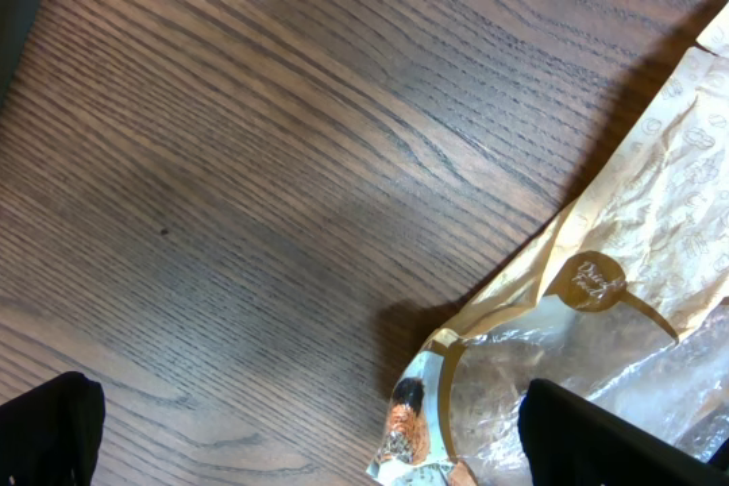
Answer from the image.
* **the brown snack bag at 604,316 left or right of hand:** Right.
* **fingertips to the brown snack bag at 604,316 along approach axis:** 6.1 cm.
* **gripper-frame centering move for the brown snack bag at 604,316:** Right by 10.9 cm, down by 2.1 cm.
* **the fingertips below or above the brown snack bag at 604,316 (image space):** Below.
